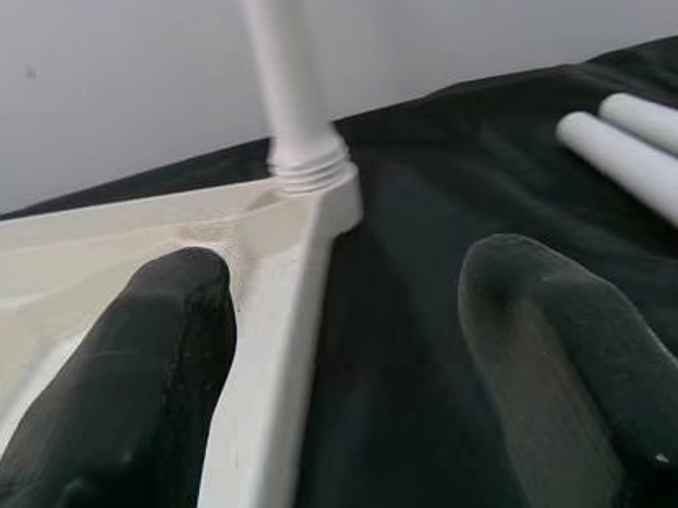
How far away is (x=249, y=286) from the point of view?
37.9 centimetres

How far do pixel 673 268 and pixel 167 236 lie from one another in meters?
0.279

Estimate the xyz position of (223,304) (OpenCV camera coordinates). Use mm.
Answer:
(-16, 7, 91)

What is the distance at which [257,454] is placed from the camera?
0.243 m

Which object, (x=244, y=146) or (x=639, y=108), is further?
(x=244, y=146)

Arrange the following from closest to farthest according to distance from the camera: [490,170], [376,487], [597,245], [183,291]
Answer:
[183,291] → [376,487] → [597,245] → [490,170]

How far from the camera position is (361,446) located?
270 mm

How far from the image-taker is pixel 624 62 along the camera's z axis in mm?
596

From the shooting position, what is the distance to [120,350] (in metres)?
0.066

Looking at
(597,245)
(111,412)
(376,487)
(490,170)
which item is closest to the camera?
(111,412)

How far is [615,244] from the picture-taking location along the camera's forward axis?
0.352 m

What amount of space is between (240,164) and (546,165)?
0.814 feet

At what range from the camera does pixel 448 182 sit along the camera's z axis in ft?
1.508

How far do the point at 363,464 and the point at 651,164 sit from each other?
0.789 feet

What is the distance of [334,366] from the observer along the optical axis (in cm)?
31.6

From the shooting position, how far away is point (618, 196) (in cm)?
39.3

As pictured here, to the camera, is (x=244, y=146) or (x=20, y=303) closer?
(x=20, y=303)

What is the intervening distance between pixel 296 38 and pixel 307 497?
0.249 metres

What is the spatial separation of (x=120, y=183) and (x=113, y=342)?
56.6 cm

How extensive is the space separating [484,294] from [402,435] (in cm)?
18.7

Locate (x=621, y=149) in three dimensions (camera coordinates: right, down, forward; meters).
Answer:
(0.169, -0.063, 0.408)

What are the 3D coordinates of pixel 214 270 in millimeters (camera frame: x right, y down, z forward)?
(-17, 2, 92)

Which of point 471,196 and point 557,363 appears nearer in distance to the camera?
point 557,363
